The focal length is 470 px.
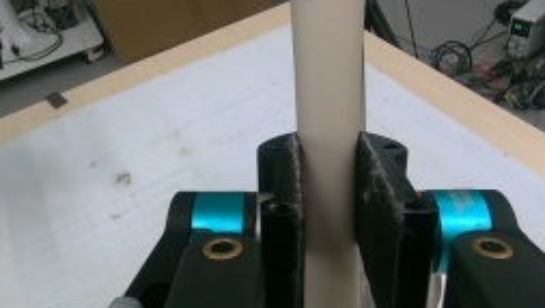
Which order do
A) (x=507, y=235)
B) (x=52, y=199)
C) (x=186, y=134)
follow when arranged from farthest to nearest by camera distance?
(x=186, y=134) > (x=52, y=199) > (x=507, y=235)

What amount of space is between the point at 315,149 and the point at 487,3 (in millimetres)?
2137

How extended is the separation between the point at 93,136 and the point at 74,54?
5.807 ft

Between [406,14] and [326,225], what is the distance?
79.91 inches

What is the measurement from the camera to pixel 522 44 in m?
1.56

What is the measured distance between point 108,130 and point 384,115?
33.8cm

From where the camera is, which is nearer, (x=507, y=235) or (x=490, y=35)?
(x=507, y=235)

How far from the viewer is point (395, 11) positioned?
2.01m

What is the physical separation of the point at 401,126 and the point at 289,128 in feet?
0.41

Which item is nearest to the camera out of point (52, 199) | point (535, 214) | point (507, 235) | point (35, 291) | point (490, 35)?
point (507, 235)

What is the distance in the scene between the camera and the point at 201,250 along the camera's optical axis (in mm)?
68

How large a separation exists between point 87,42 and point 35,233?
5.871ft

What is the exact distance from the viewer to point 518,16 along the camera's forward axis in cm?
153.9

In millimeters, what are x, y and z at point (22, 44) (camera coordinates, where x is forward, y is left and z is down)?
(2130, 1130, -497)

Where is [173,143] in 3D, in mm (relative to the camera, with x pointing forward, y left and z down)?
(551, 116, -12)

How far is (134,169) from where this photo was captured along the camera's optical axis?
52.9 centimetres

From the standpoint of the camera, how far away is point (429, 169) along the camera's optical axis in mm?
458

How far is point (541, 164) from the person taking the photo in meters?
0.44

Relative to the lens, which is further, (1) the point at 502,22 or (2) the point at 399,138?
(1) the point at 502,22

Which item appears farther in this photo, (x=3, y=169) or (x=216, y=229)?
(x=3, y=169)

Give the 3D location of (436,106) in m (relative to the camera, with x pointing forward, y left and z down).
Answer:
(0.530, -0.186, -0.054)

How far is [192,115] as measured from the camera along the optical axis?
58.6cm

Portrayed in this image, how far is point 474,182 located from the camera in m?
0.44
